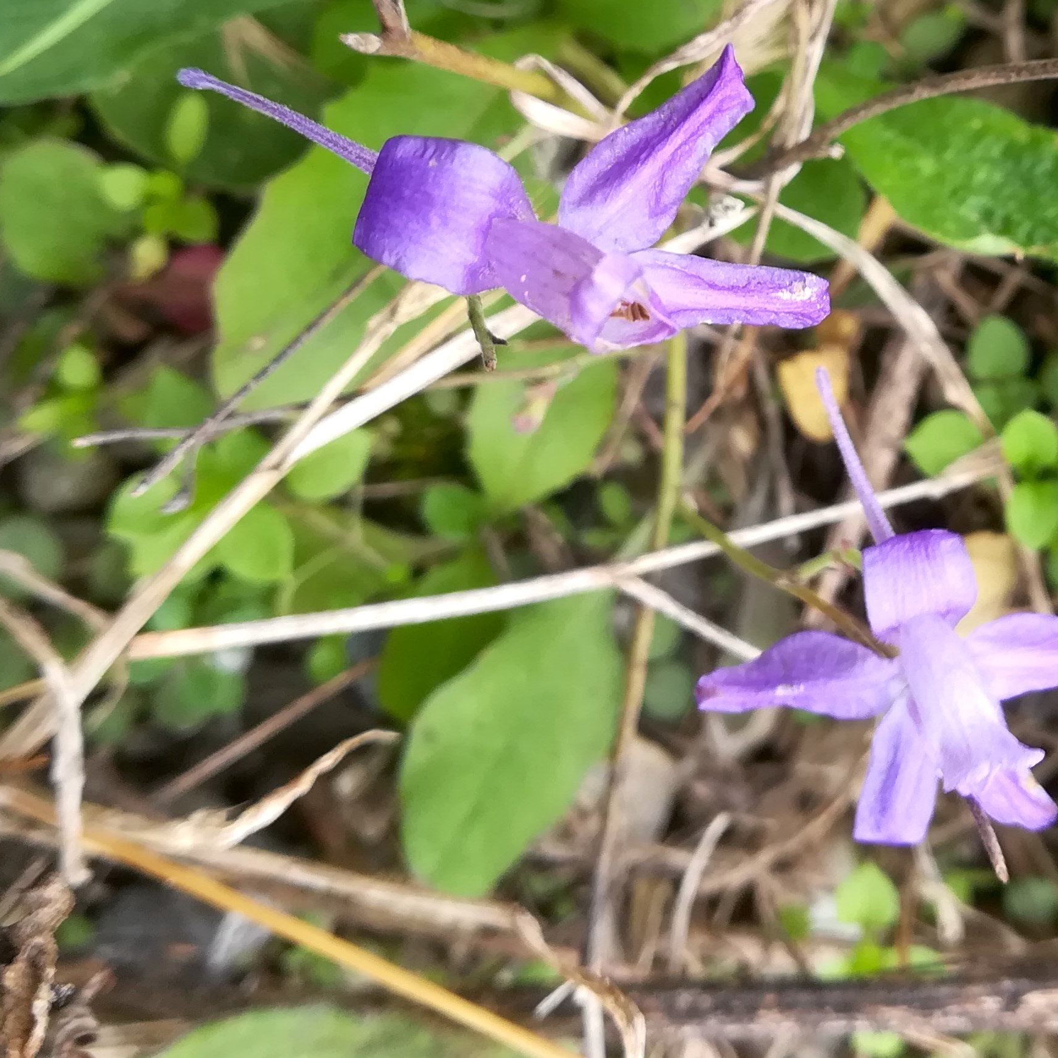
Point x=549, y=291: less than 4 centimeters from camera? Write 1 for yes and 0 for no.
0
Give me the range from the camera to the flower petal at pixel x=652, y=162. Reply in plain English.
I'd estimate 6.9 centimeters.
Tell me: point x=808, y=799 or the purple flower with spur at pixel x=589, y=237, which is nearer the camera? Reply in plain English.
The purple flower with spur at pixel x=589, y=237 is closest.
